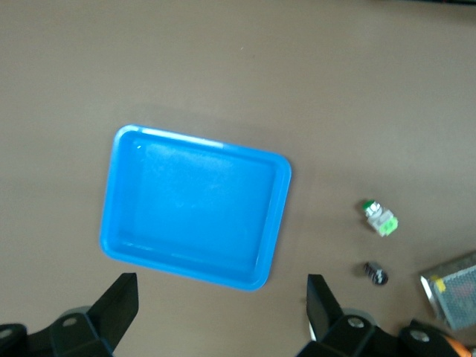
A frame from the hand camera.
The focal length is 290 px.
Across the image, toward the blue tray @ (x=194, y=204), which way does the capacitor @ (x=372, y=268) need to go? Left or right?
left
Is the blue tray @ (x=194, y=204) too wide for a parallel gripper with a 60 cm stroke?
no
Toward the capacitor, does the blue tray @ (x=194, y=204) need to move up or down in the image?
down
